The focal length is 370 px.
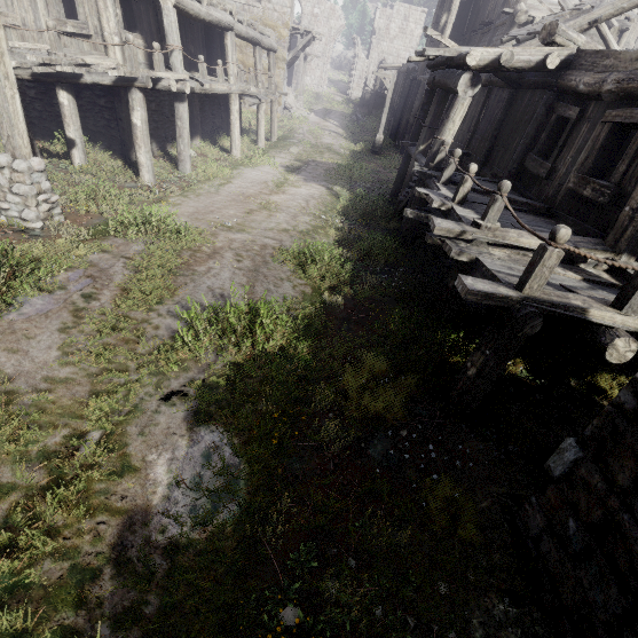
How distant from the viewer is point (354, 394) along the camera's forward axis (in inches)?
184

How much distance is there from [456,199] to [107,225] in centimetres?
731

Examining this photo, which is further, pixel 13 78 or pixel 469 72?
pixel 469 72

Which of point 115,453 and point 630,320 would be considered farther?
point 630,320

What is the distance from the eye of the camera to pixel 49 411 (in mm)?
3778

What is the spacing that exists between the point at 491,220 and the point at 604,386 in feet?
10.5

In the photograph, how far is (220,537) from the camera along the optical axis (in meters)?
3.09

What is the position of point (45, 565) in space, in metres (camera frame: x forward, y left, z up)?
(2.70, 1.96, -1.77)

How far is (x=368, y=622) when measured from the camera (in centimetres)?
275

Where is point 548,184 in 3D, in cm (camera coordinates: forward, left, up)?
(802, -514, 300)

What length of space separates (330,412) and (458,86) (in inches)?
347

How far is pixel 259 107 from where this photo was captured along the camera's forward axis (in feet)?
65.1

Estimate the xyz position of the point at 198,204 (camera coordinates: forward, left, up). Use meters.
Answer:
(9.95, 3.19, 3.05)

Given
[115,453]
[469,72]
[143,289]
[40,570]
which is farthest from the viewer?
[469,72]

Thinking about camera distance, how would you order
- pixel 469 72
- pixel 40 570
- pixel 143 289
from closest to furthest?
1. pixel 40 570
2. pixel 143 289
3. pixel 469 72

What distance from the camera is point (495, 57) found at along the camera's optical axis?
27.7ft

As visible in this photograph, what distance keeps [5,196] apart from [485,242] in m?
8.72

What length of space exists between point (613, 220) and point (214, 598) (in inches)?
296

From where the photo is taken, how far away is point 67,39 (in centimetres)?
1196

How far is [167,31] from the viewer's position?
11348mm

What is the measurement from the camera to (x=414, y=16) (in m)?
45.8

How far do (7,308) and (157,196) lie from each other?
6.24 metres

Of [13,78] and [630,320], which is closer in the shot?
[630,320]
